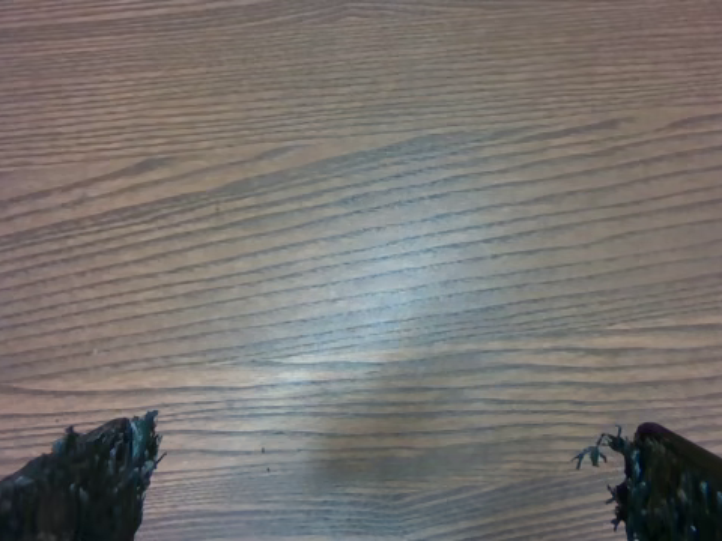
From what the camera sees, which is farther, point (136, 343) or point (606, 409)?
point (136, 343)

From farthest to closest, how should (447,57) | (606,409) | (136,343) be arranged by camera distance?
(447,57) > (136,343) > (606,409)

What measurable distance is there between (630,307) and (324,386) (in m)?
0.170

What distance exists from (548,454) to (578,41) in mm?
240

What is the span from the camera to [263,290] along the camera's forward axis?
0.268m

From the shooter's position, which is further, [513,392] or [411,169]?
[411,169]

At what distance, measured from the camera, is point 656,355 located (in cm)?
24.8

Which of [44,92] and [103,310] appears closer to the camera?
[103,310]

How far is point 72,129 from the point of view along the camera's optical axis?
11.53 inches

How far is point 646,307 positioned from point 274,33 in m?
0.267

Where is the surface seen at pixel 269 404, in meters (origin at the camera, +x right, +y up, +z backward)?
(-0.047, -0.070, -0.257)

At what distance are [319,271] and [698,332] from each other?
20.7 cm

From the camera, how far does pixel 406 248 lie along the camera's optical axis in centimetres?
26.7

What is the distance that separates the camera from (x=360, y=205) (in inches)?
10.78

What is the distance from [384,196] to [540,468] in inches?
6.51

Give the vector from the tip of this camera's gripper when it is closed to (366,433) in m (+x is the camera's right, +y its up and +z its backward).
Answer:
(-0.003, -0.049, -0.156)

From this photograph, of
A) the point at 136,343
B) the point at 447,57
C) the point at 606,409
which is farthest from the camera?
the point at 447,57

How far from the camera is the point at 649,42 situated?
0.283 meters

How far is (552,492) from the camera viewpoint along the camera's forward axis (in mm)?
239

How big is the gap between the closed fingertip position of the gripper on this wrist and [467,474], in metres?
0.171

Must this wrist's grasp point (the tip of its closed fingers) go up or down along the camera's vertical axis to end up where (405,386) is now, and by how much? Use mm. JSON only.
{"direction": "down", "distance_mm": 26}

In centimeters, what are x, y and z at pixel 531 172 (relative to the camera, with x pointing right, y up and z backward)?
(9.7, 5.6, -27.1)

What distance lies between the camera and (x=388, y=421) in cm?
25.1

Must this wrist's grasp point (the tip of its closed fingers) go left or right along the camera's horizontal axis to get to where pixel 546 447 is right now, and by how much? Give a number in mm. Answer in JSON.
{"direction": "right", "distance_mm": 89}

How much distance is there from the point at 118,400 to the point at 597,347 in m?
0.253

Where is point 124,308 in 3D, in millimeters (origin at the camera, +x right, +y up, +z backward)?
(-127, -21, -271)

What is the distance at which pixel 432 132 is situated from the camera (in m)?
0.280
